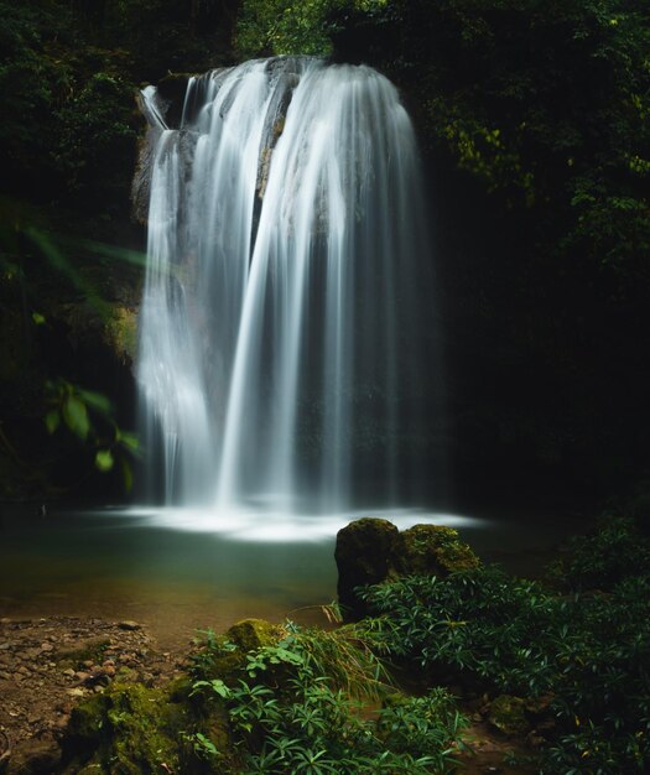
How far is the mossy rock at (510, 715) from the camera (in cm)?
355.3
